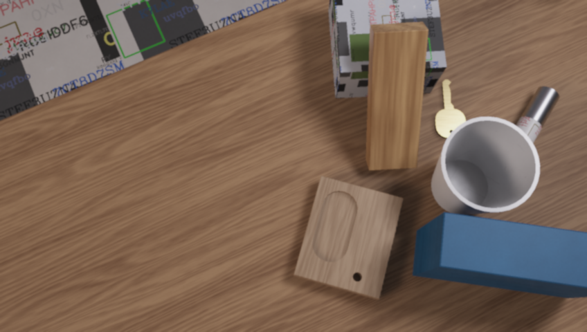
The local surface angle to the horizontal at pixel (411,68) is 46°.
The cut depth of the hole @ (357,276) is 1.1 centimetres.
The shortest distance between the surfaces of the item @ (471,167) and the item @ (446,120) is 1.8 centimetres.
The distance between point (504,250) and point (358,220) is 13.0 centimetres.
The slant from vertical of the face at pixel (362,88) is 0°.
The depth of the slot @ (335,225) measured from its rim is 0.4 centimetres.
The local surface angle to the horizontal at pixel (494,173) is 82°.
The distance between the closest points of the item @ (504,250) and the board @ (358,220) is 2.0 centimetres.
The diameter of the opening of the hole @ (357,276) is 0.8 centimetres.
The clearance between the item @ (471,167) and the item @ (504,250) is 0.8 centimetres.
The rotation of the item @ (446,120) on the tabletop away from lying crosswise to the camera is 89°.
